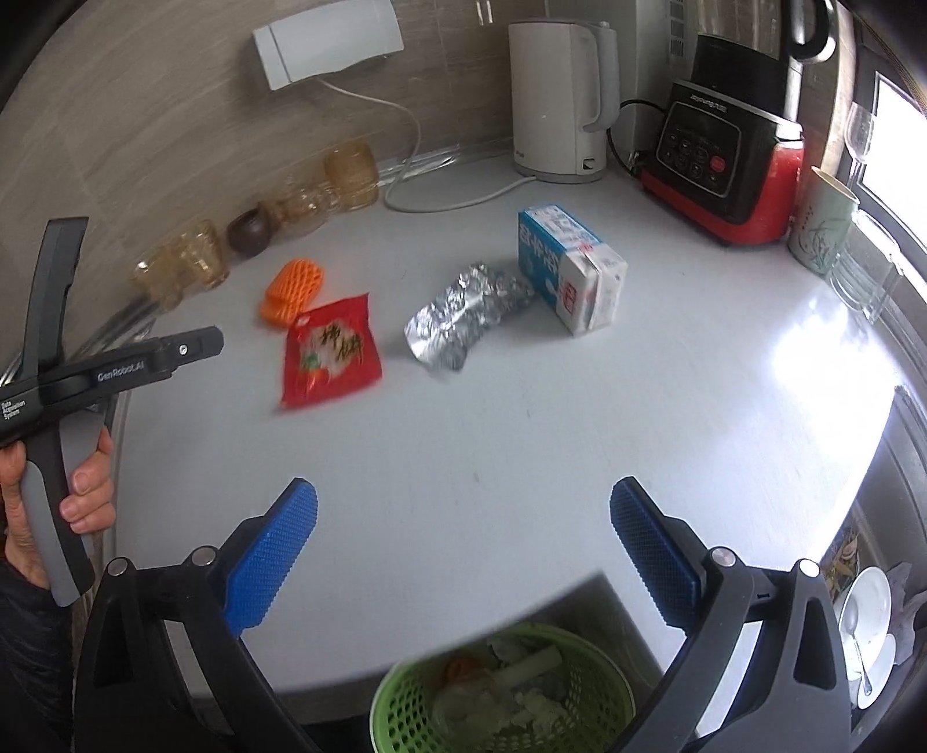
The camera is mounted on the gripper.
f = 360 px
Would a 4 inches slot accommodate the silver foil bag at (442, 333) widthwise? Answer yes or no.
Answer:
Yes
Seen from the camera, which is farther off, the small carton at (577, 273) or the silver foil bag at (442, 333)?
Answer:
The silver foil bag
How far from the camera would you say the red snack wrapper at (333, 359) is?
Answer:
~29.0 centimetres
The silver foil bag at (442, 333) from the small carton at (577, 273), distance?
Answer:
~11.9 centimetres
